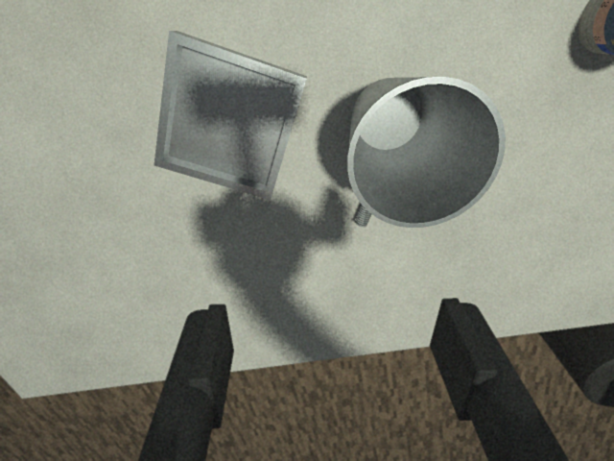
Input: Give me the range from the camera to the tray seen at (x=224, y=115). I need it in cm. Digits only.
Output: 27.5
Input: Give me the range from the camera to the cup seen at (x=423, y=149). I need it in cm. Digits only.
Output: 25.8
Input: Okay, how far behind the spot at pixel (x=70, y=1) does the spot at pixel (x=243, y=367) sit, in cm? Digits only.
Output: 17.7
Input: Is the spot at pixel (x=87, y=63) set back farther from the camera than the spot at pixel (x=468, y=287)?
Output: no
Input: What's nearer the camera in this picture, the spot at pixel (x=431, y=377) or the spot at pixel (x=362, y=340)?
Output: spot at pixel (x=362, y=340)
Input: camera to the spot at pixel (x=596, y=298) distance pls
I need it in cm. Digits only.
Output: 36.1
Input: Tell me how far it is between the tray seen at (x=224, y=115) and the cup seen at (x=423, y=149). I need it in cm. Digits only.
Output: 15.2
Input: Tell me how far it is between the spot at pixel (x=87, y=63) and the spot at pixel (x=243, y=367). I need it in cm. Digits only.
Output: 33.6
